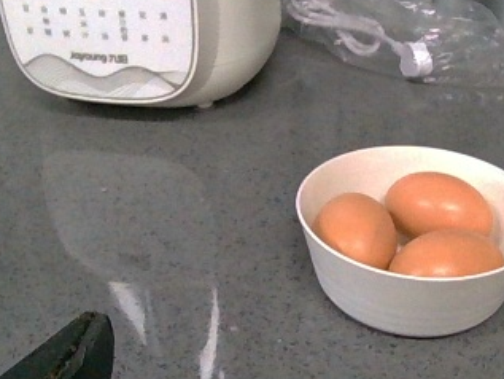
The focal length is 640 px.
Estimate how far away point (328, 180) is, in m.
0.336
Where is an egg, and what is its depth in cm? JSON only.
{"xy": [353, 223], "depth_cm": 30.3}
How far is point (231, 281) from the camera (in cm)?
33.1
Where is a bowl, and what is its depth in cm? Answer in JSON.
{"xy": [406, 306], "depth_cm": 27.5}
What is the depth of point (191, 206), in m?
0.393
